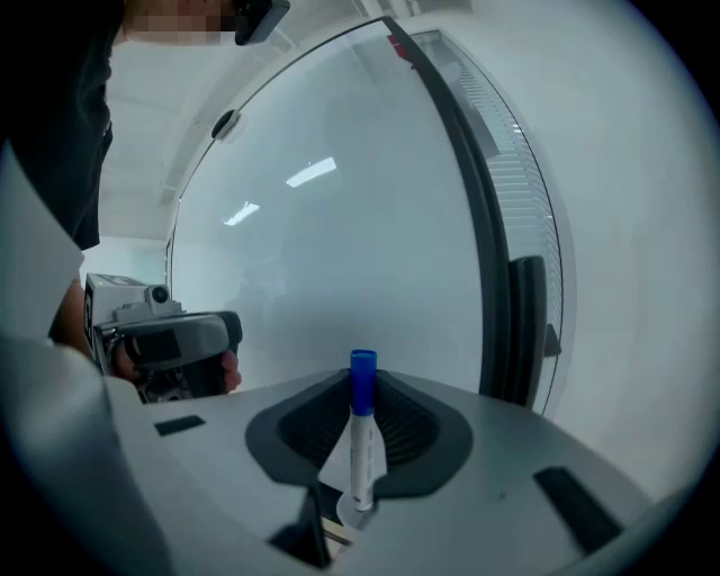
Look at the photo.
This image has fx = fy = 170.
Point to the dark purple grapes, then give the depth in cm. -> I'd need a view that shows the dark purple grapes, and this one doesn't.
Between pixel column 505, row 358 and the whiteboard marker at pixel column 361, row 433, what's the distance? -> The distance is about 11.5 cm.
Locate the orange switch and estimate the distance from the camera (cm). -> I don't see the orange switch anywhere in the frame.
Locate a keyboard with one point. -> No keyboard in view, so I can't say.
